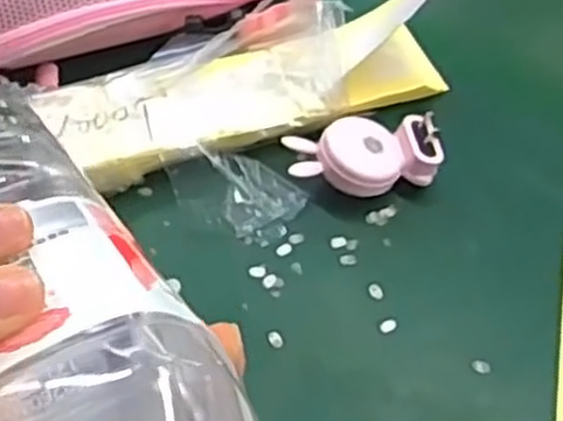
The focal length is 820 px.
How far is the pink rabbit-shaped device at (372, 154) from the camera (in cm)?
51.4
